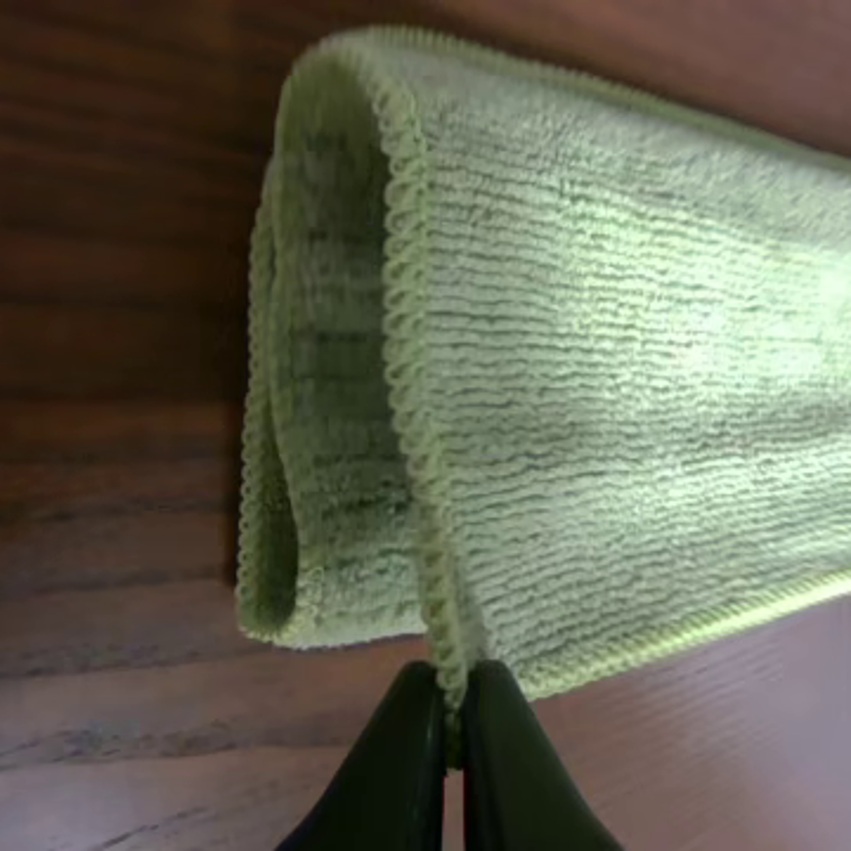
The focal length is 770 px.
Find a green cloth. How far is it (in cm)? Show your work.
Position in the image: (696, 377)
Opposite edges: (638, 662), (780, 140)
Size in pixels = sqrt((780 - 638)^2 + (662 - 140)^2) = 541 px
Physical size ≈ 12.9 cm
Distance from the camera = focal length * physical size / size in pixels = 770 * 12.9 / 541 = 18.4 cm
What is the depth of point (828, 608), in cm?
26.4
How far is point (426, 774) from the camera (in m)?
0.069
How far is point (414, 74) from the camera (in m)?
0.117
